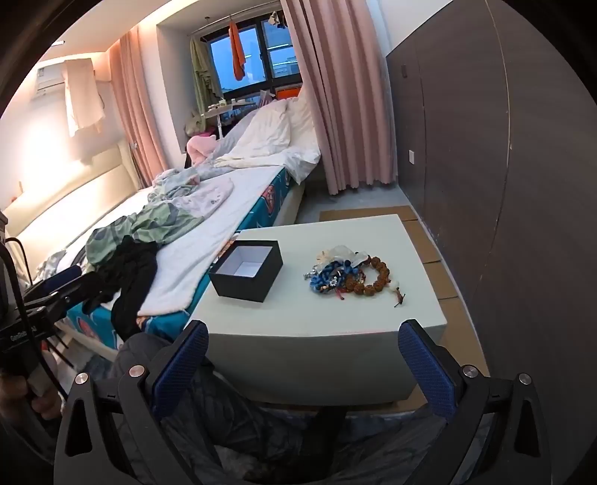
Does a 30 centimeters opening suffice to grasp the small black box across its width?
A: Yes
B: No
A
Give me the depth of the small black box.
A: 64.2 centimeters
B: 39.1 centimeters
B
